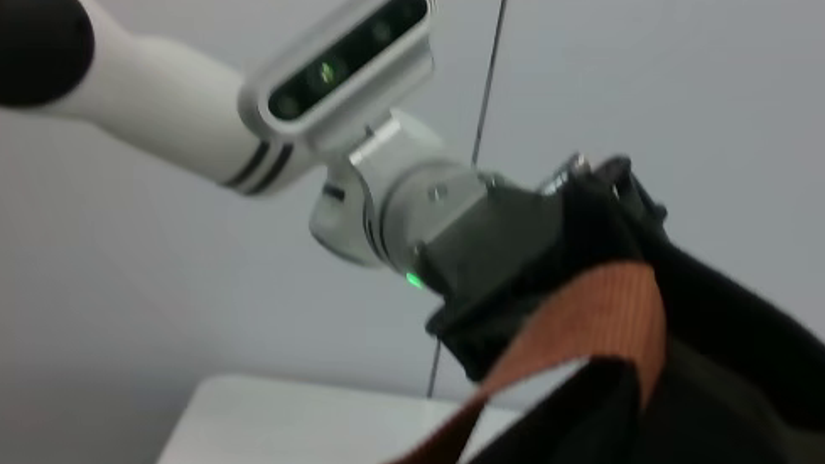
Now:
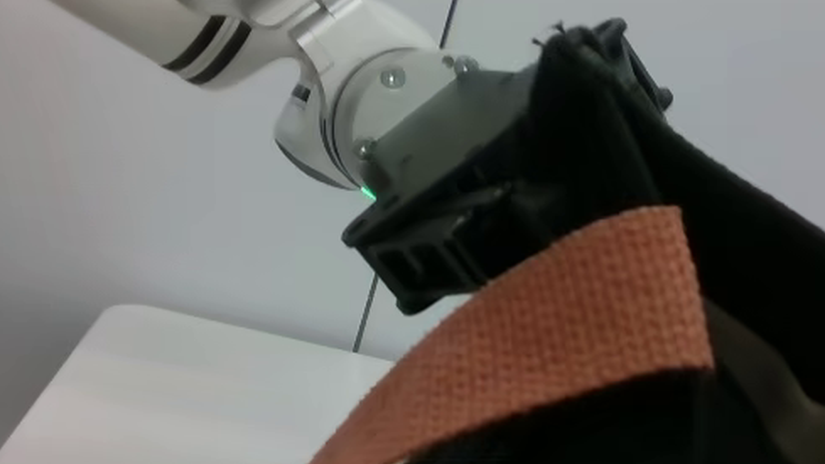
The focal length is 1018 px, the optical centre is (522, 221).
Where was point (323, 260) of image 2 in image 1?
[393, 315]
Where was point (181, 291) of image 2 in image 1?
[267, 356]
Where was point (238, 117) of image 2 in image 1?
[304, 193]
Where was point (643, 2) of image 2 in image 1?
[665, 45]
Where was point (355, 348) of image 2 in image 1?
[430, 393]
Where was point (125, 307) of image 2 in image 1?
[220, 377]
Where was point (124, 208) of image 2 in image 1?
[209, 286]
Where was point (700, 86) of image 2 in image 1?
[728, 117]
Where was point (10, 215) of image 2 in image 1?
[110, 303]
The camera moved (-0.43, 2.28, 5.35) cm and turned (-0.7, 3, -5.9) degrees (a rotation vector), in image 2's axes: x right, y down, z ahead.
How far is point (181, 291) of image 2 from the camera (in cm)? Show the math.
In image 1: (267, 356)
Lens distortion: small
Corrected for the turn = (267, 356) rotated by (0.7, -3, 5.9) degrees = (198, 315)
Parallax in y = 315 − 291 = 24 px
Pixels from centre = 315 − 221 = 94 px
Depth = (focal length × move down − pixels from centre × move ahead) / parallax = (1018 × 2.28 − 94 × 5.35) / 24 = (2321.04 − 502.9) / 24 = 1818.14 / 24 = 75.8 cm
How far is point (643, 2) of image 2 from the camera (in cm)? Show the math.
In image 1: (665, 45)
Lens distortion: small
Corrected for the turn = (665, 45) rotated by (0.7, -3, 5.9) degrees = (629, 46)
Parallax in y = 46 − 2 = 44 px
Pixels from centre = 46 − 221 = -175 px
Depth = (focal length × move down − pixels from centre × move ahead) / parallax = (1018 × 2.28 − (-175) × 5.35) / 44 = (2321.04 − (-936.25)) / 44 = 3257.29 / 44 = 74.0 cm
